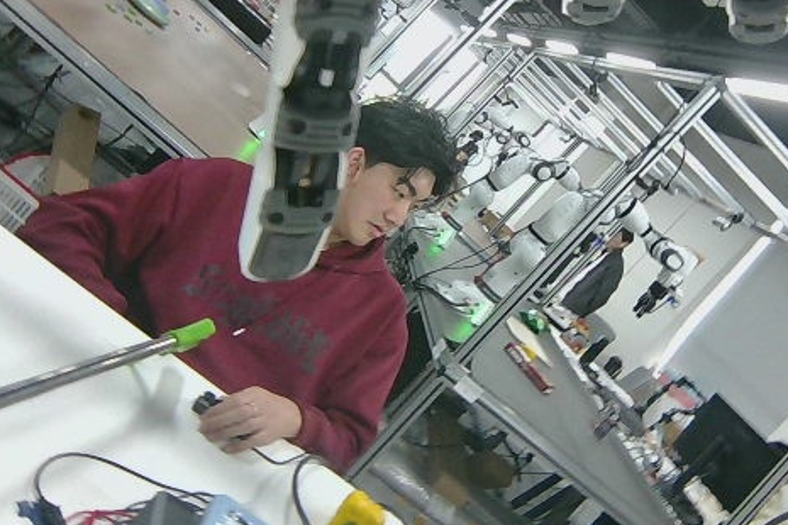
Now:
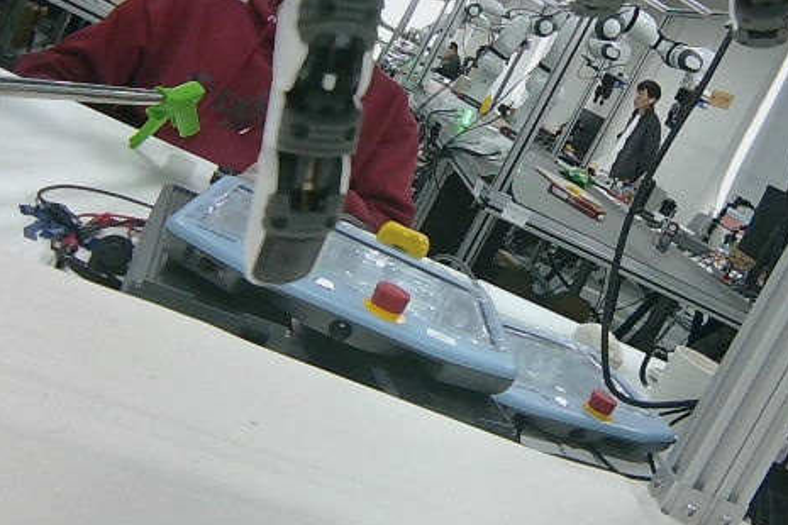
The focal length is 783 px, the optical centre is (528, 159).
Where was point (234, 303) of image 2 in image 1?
out of view
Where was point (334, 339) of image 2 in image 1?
out of view
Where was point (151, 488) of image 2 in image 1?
out of view
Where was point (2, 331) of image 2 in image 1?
out of view
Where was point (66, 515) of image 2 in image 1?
out of view
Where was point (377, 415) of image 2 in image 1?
out of view
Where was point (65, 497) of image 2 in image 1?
out of view
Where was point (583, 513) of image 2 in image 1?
out of view
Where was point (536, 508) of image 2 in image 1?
out of view
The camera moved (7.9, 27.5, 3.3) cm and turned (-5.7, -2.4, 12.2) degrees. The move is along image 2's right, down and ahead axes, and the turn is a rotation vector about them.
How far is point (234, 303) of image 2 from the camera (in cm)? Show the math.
Match in image 1: out of view, so can't triangulate
Depth ≈ 57.8 cm
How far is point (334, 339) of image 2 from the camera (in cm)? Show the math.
Match in image 1: out of view, so can't triangulate
Depth ≈ 58.8 cm
